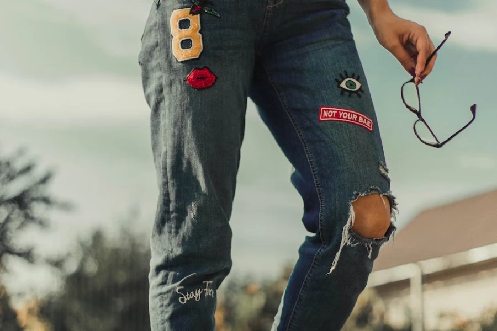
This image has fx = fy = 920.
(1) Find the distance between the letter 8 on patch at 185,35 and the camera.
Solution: about 161.4cm
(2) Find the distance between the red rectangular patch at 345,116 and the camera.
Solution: about 156.6cm
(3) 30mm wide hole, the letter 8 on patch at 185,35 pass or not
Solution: no
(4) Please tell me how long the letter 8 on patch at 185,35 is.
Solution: about 8.9cm
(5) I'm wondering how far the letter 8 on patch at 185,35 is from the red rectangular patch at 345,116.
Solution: about 31.3cm
